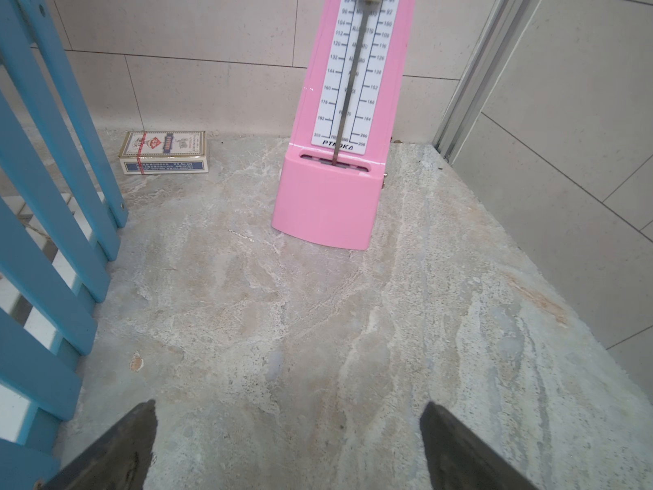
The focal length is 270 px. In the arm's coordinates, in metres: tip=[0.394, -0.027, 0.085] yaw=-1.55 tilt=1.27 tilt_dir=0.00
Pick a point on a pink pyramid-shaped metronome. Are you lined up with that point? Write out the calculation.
Pink pyramid-shaped metronome: at (326, 203)
Where the gripper would land if lowered straight down: (281, 462)
Offset right in the picture: about 0.031 m
Offset up in the picture: about 0.156 m
Picture right, in the arm's axes = (cos(yaw), sin(yaw)) = (cos(-1.55), sin(-1.55)) = (0.021, -1.000)
Picture up, in the arm's axes = (-sin(yaw), cos(yaw)) = (1.000, 0.021)
Move = offset right * picture right + offset up * picture up = 0.031 * (0.021, -1.000) + 0.156 * (1.000, 0.021) = (0.157, -0.028) m
New position = tip + move = (0.394, -0.027) + (0.157, -0.028) = (0.551, -0.055) m
Length of the move = sqrt(0.157^2 + (-0.028)^2) = 0.159 m
Lined up (within 0.02 m)? 0.159 >= 0.02, so no
